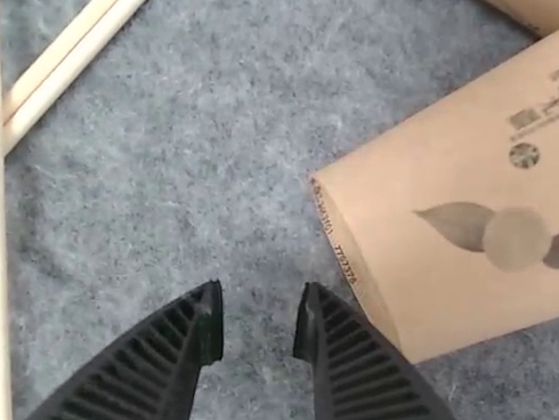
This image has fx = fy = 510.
Given the point at (x=70, y=150) and the point at (x=557, y=143), return the one closer to the camera.
Answer:
the point at (x=557, y=143)
Estimate how far the point at (x=53, y=88) lies from the point at (x=70, y=150) in the physical scene.
Answer:
1.9cm
what depth is the point at (x=253, y=53) at
Answer:
16.6cm
Now find how far the point at (x=537, y=5) is from the point at (x=153, y=264).
Answer:
13.2cm
